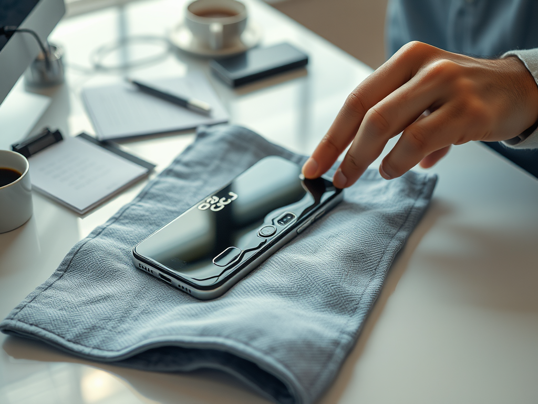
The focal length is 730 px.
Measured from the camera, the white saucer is 42 in away.
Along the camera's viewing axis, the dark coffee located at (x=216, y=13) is 43 in out.
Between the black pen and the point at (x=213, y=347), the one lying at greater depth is the black pen.
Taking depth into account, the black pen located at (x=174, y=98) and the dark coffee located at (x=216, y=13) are 8 in apart.
